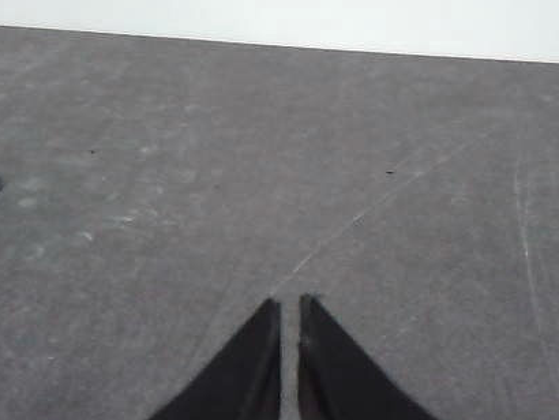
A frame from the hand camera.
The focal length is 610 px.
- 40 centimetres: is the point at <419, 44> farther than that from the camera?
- yep
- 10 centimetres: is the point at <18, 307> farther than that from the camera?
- yep
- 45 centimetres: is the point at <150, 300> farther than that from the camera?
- nope
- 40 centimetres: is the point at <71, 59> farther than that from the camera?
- yep
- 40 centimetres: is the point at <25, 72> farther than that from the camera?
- yep
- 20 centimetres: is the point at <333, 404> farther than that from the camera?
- nope
